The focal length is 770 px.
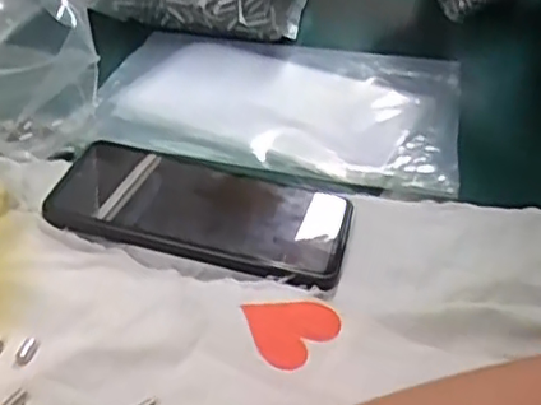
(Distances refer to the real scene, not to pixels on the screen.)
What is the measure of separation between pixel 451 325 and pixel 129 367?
0.157 metres

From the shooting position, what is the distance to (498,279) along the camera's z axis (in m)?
0.408

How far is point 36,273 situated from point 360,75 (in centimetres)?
31.3

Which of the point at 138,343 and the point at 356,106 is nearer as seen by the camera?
the point at 138,343

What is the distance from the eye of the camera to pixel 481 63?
0.641 metres

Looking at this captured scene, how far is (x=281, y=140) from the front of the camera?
19.71 inches

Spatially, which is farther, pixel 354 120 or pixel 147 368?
pixel 354 120

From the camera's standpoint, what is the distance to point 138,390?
0.333m

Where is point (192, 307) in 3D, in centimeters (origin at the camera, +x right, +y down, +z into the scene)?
(-3.8, 5.1, 37.0)

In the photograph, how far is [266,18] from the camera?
63.5cm

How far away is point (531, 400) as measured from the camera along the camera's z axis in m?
0.267

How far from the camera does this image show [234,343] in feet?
1.164

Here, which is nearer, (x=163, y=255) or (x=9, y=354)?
(x=9, y=354)

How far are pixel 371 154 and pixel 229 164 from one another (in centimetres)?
9.6

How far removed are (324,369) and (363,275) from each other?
6.9 cm

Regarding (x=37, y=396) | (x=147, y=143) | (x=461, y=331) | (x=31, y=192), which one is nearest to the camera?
(x=37, y=396)

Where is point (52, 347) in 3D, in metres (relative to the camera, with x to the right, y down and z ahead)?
(-0.099, 0.066, 0.348)

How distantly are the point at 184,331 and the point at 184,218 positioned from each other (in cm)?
8.1

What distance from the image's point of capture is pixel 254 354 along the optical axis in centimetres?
35.2

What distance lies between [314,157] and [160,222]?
132 mm

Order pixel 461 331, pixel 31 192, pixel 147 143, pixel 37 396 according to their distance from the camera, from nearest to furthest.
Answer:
pixel 37 396 → pixel 461 331 → pixel 31 192 → pixel 147 143

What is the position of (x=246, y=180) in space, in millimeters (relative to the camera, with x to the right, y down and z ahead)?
(-14, -13, 461)

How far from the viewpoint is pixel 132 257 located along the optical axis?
0.401 meters
